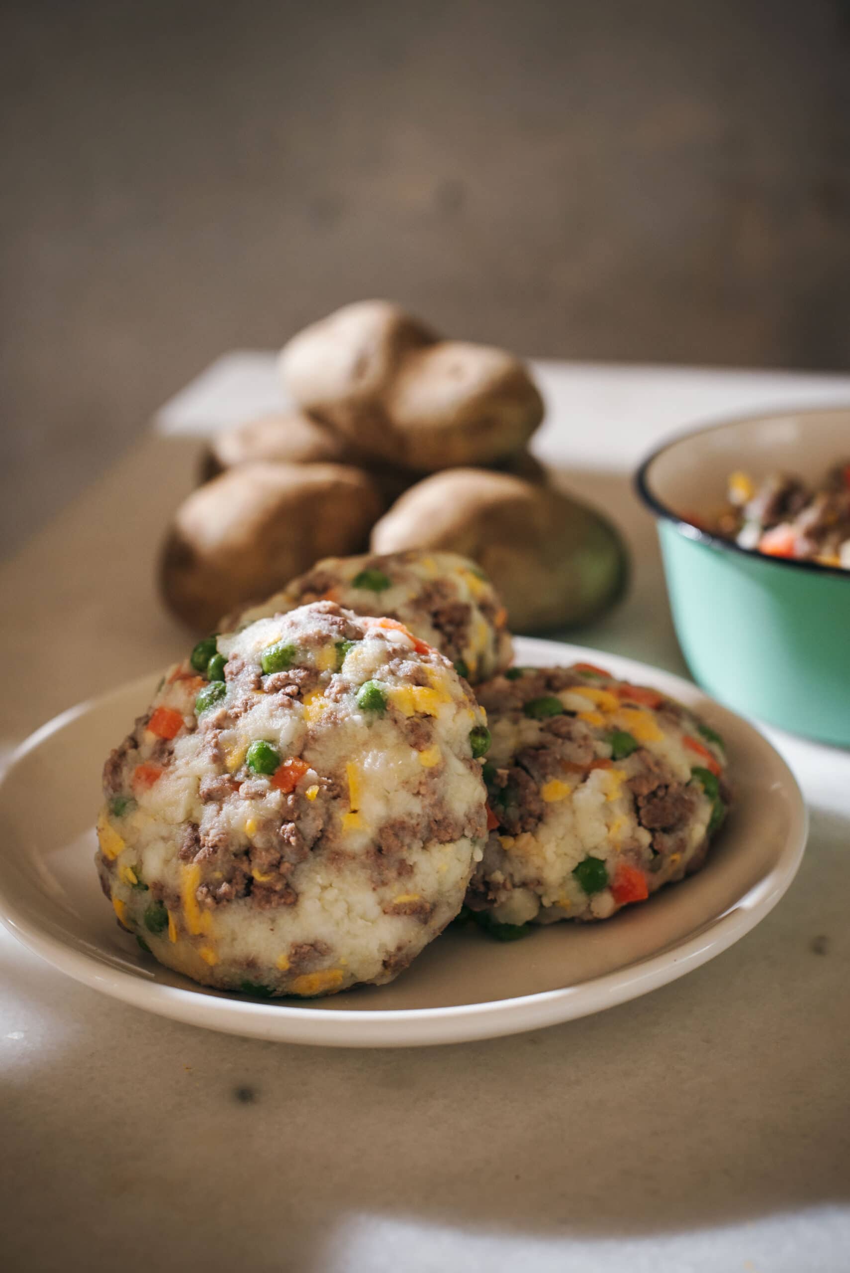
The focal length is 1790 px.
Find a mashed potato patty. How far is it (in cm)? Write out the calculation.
Pixel: (295, 807)
Edges: (150, 949), (444, 658)
Apparent size = √((444 - 150)² + (949 - 658)²) = 414 px
Actual size ≈ 9.2 cm
Depth = focal length · actual size / apparent size = 1790 · 9.2 / 414 = 39.8 cm
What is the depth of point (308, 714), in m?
0.401
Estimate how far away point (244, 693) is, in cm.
40.8
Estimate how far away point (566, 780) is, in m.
0.424
